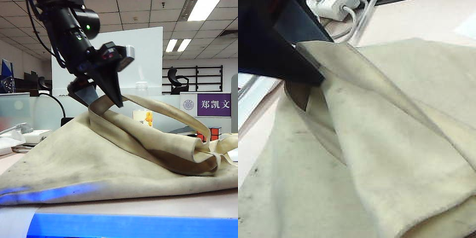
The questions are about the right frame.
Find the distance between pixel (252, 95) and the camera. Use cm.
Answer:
63.9 cm.
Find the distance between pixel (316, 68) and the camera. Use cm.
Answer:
31.6 cm.
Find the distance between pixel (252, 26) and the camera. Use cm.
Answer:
27.7 cm.
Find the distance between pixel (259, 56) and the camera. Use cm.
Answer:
29.2 cm.
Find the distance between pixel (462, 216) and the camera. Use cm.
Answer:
25.6 cm.
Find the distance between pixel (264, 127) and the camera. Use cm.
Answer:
57.1 cm.
